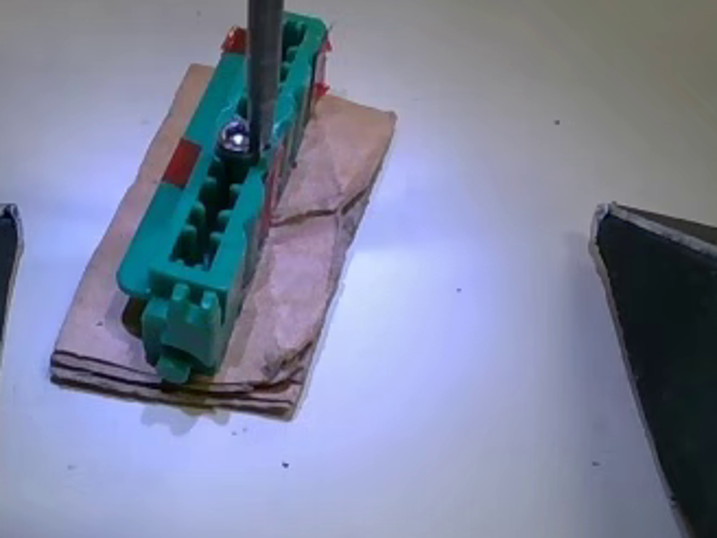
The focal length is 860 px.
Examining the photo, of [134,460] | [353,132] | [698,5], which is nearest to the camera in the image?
[134,460]

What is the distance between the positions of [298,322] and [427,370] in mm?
16

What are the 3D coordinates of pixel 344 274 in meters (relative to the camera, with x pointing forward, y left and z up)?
(0.108, 0.002, 0.000)

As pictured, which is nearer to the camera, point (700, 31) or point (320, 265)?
point (320, 265)

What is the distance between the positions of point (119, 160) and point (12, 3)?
0.038 meters

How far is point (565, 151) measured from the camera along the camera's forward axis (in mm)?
125

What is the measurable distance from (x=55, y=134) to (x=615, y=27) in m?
0.090

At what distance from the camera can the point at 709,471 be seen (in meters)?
0.086

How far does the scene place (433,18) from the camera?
138 millimetres

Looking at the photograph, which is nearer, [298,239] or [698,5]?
[298,239]

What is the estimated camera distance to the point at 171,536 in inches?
3.44

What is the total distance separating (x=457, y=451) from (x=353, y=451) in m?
0.011

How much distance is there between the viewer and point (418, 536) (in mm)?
91

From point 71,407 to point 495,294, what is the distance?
0.170 ft

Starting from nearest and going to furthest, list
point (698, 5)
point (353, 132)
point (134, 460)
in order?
1. point (134, 460)
2. point (353, 132)
3. point (698, 5)

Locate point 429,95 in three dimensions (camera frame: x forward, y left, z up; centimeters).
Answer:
(12.8, -1.0, 2.6)

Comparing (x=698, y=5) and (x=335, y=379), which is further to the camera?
(x=698, y=5)

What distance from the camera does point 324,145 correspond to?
0.115 metres

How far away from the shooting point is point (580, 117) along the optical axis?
0.129m

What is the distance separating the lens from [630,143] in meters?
0.127

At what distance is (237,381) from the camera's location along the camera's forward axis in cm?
9.5

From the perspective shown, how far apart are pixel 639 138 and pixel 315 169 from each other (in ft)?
0.159

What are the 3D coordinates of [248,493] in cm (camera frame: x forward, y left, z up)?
(9.1, 1.2, -2.3)
